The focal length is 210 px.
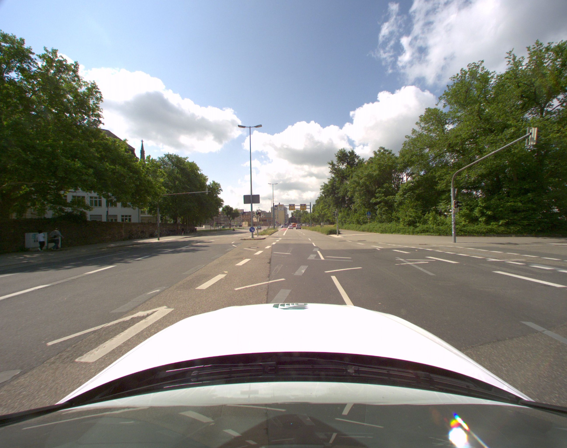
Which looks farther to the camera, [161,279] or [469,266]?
[469,266]

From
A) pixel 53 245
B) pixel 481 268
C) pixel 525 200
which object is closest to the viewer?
pixel 481 268

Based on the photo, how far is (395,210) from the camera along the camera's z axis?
89.0 feet

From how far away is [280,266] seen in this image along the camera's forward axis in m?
7.63

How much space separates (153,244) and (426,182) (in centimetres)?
3417

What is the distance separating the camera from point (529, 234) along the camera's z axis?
1807 cm

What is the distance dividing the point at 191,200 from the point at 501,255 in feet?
148

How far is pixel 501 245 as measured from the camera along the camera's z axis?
12.6m

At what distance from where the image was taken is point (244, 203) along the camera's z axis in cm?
2330

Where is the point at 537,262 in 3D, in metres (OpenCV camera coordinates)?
(8.77, 1.36, 7.44)

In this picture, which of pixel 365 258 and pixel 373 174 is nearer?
pixel 365 258

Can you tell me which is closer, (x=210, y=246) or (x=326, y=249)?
(x=326, y=249)

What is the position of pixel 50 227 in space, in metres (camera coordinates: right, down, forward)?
(-19.33, 0.42, 17.32)

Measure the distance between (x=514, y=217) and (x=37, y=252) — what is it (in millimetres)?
37841

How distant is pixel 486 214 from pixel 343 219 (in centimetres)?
2678

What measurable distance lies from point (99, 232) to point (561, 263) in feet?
108

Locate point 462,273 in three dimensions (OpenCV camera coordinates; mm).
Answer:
(5012, 1442, 6061)

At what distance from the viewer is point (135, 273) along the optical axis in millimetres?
7184

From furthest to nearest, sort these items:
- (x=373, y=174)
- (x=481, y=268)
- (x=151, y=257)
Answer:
(x=373, y=174) > (x=151, y=257) > (x=481, y=268)

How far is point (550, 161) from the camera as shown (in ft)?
63.8

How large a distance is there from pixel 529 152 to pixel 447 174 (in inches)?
249

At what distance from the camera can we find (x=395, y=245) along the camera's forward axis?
14.3 meters

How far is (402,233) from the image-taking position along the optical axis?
23740 mm
